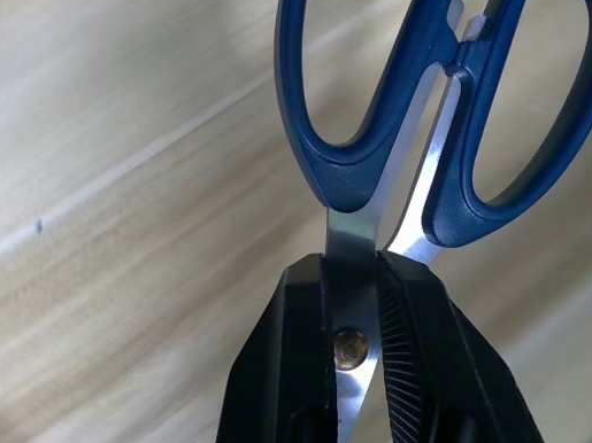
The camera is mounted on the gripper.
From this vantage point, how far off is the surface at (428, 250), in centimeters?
10.0
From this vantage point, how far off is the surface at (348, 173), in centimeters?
9.2
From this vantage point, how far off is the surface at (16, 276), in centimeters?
15.1
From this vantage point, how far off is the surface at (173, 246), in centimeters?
15.8
